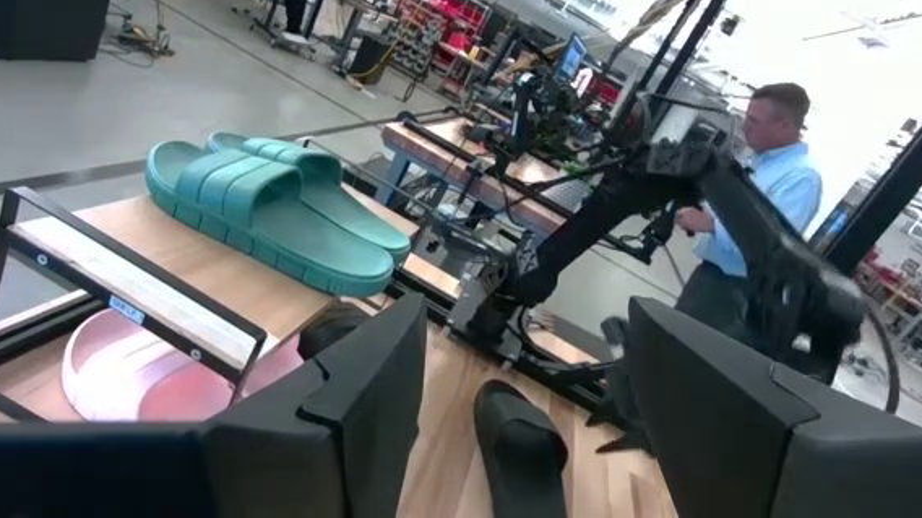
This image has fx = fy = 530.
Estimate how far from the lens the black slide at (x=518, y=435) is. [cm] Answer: 57.9
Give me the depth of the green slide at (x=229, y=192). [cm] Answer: 46.4
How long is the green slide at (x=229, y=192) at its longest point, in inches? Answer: 9.9
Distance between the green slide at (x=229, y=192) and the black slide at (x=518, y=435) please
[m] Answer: 0.388
